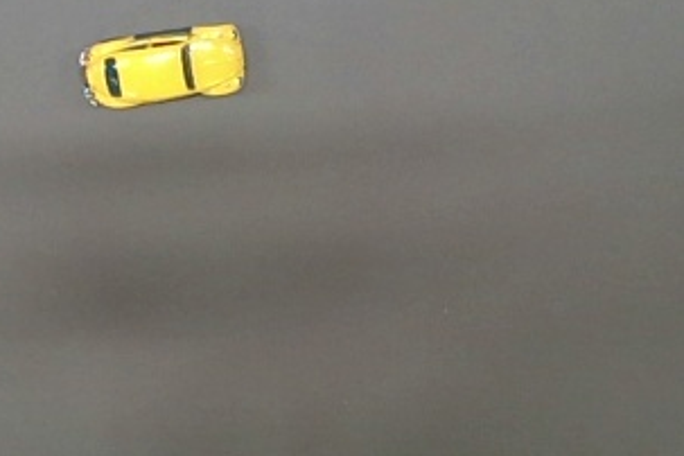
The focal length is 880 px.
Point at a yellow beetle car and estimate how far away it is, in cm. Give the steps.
Location: (147, 68)
Edges: (81, 77), (244, 56)
Size in pixels = √((244 − 81)² + (77 − 56)²) = 164 px
Real size ≈ 11.0 cm
Depth = focal length × real size ÷ size in pixels = 880 × 11.0 ÷ 164 = 59.0 cm
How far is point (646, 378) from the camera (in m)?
0.667
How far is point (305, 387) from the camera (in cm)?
66.6
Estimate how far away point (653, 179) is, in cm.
62.6
